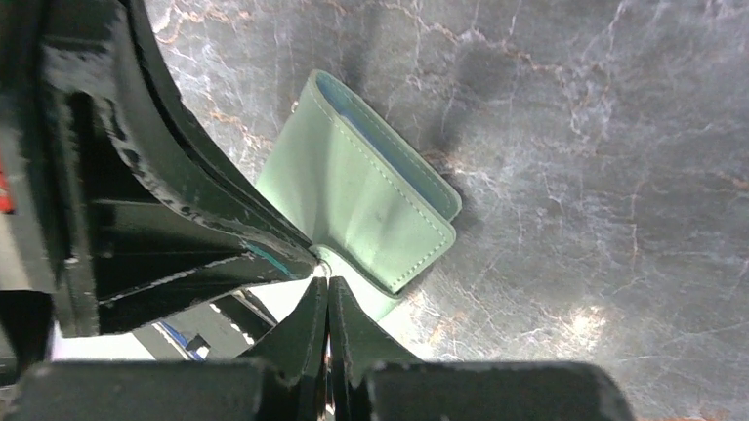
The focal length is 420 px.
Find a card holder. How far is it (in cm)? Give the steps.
Pixel: (359, 200)
Edges: (285, 126), (426, 267)
Apparent size = sqrt((426 - 285)^2 + (267 - 126)^2) = 199 px
Real size ≈ 7.6 cm
Distance from the camera = focal length * real size / apparent size = 420 * 7.6 / 199 = 16.0 cm
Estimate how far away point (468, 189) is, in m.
0.144
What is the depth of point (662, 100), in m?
0.104
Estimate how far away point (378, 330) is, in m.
0.093
